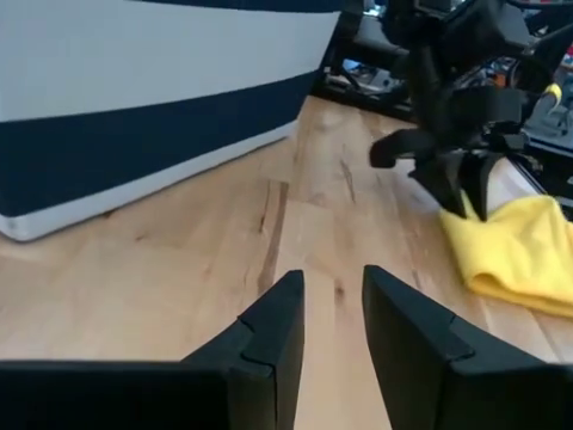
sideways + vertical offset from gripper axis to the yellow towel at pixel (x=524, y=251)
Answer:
21.0 centimeters to the right / 10.2 centimeters down
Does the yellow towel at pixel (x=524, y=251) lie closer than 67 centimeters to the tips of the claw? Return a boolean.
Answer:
True
